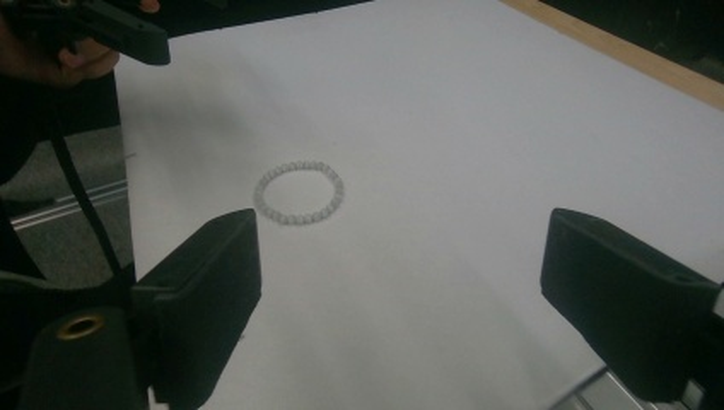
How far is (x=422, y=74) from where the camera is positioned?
0.396m

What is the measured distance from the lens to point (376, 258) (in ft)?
0.785

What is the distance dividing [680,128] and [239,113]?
39.9cm

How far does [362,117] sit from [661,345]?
303mm

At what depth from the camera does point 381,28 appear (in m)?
0.474

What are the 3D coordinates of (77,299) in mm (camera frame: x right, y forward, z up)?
(-262, 339, -88)

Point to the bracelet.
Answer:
(297,193)

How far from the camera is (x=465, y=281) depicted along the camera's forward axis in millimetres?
229

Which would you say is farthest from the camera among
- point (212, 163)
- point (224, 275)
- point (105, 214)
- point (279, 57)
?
point (105, 214)

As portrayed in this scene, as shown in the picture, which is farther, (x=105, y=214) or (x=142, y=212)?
(x=105, y=214)

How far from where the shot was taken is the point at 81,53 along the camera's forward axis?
0.266m

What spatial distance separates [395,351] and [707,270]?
20.6cm

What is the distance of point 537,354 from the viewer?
198 millimetres

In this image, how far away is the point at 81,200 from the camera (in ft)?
1.406

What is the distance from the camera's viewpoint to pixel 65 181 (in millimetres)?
1269

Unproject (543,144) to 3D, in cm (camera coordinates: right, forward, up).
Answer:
(15.6, 31.7, 5.2)

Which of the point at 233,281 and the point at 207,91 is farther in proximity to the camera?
the point at 207,91

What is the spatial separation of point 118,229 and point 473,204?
115.6cm
